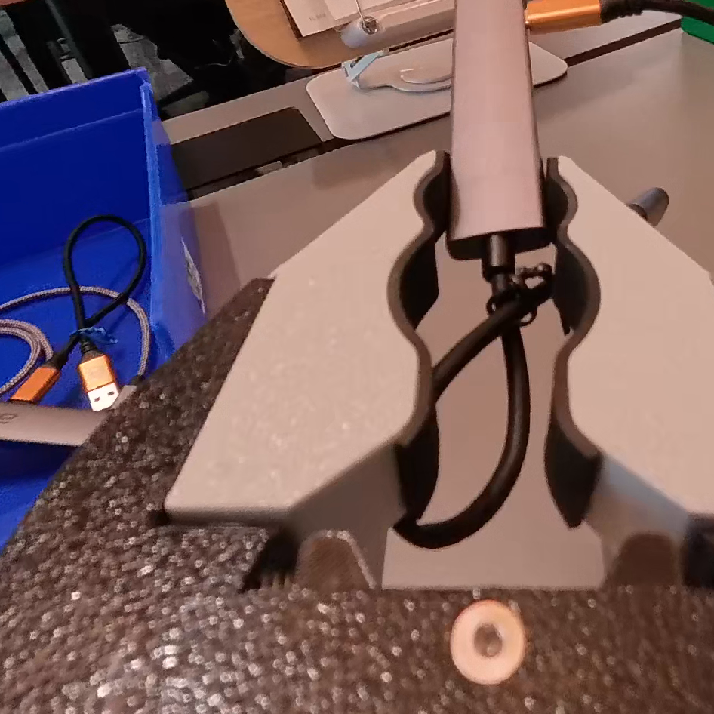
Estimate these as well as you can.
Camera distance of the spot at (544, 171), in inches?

5

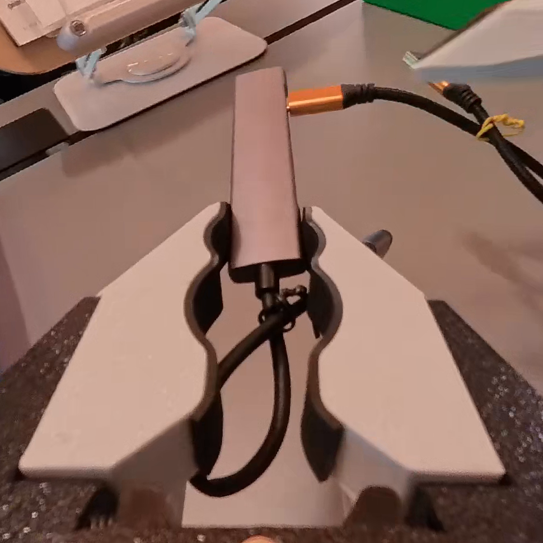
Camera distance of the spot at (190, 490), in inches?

8

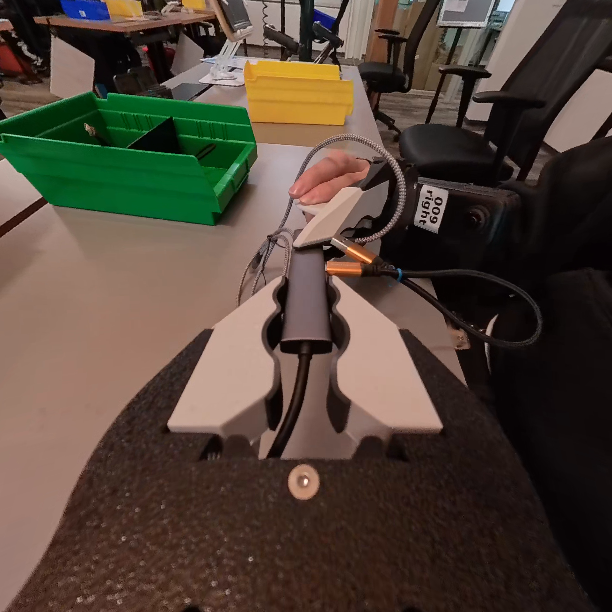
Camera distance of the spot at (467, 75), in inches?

48

